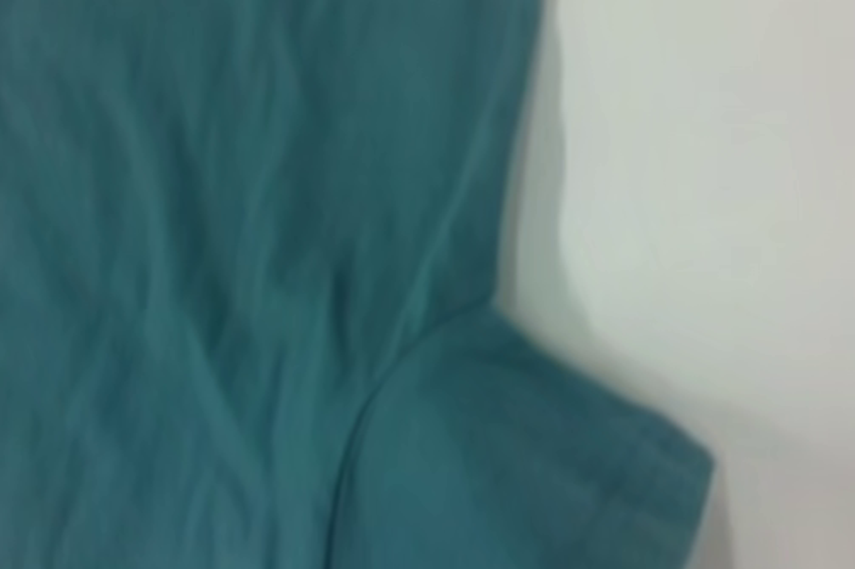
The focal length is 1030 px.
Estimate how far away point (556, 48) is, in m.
0.353
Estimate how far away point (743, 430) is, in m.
0.296
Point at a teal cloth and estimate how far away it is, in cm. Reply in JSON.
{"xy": [177, 408], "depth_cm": 36.8}
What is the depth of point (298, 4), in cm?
40.0
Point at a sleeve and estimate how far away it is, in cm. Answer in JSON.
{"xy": [517, 512], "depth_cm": 31.4}
